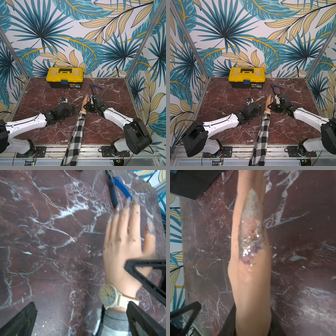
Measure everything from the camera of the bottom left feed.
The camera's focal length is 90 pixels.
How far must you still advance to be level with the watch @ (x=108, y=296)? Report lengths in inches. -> 1.9
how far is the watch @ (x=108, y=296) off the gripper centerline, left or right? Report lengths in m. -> right by 0.047
